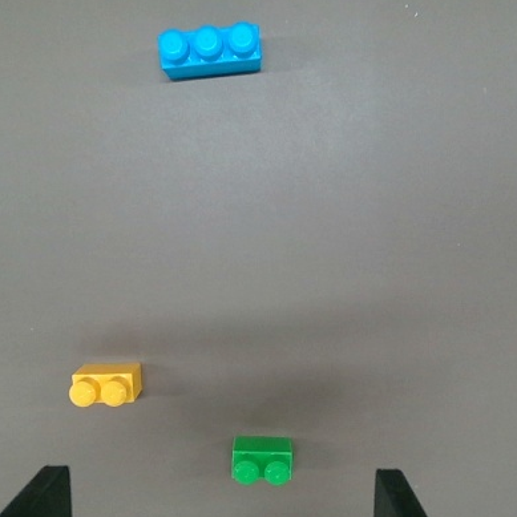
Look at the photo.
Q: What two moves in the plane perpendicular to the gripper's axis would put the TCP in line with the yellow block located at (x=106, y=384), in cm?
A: Left by 14.1 centimeters / down by 6.8 centimeters
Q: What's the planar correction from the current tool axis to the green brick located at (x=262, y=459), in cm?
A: Right by 1.4 centimeters / down by 15.1 centimeters
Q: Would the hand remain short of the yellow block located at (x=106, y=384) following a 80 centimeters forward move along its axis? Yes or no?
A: No
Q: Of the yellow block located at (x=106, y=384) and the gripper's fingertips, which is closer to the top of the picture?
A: The yellow block located at (x=106, y=384)
